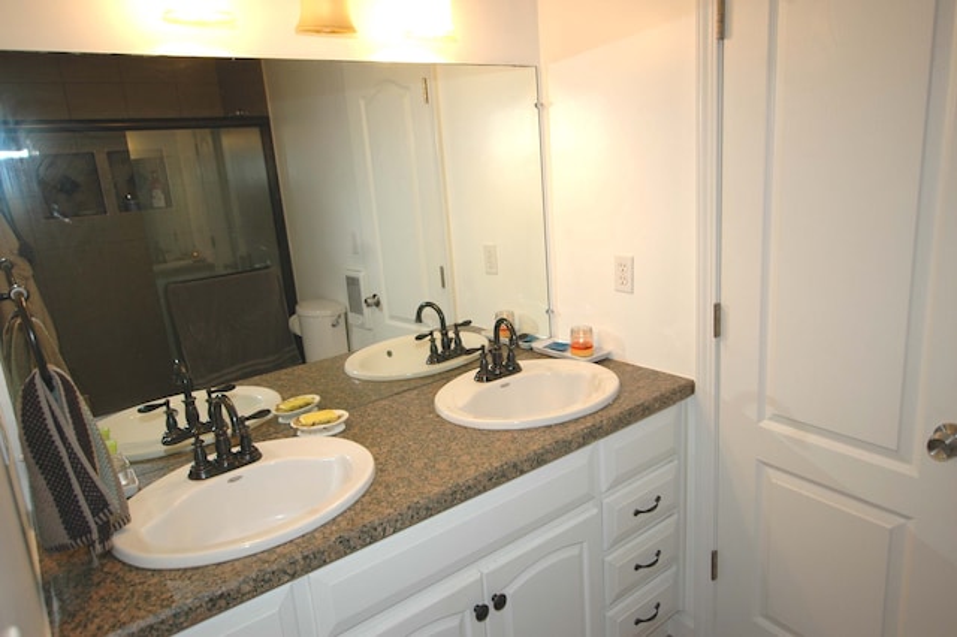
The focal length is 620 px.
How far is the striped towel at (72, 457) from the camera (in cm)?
106.0
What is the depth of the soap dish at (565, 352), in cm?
212.3
